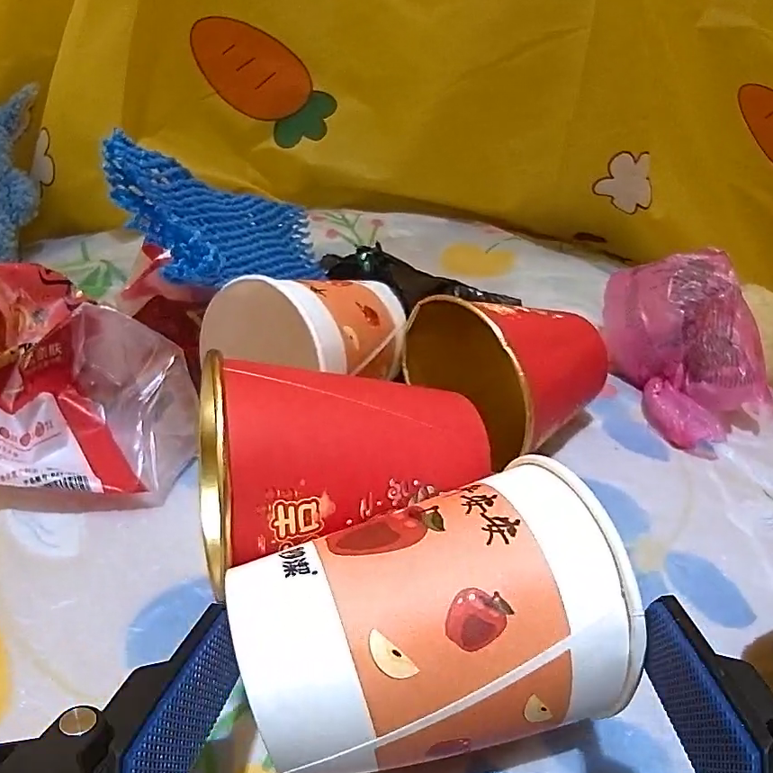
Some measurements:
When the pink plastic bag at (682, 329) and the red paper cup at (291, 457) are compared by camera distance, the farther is the pink plastic bag.
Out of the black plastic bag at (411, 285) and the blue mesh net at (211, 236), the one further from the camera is the black plastic bag.
